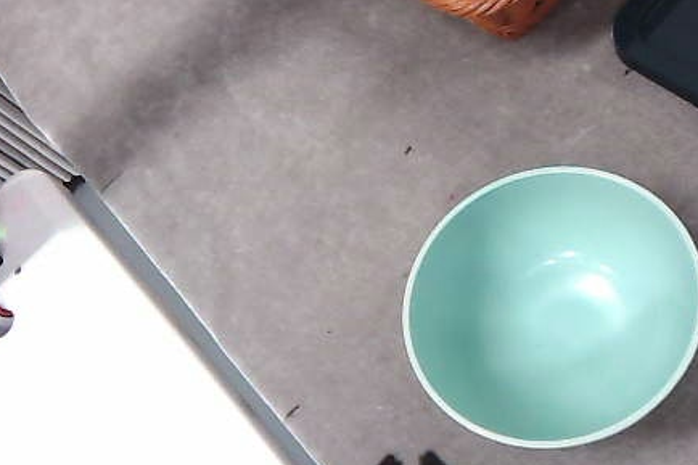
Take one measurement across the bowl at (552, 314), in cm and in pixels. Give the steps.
Physical size ~ 12.1 cm
Edge pixels: (554, 168), (554, 446)
Size in pixels = 446 - 168 = 278 px
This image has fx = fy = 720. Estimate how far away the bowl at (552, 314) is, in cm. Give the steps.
Distance from the camera = focal length * physical size / size in pixels = 720 * 12.1 / 278 = 31.3 cm
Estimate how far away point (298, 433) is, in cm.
36.5
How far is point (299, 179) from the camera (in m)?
0.427
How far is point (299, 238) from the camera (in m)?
0.411
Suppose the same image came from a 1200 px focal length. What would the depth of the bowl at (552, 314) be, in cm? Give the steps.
Distance from the camera = focal length * physical size / size in pixels = 1200 * 12.1 / 278 = 52.2 cm
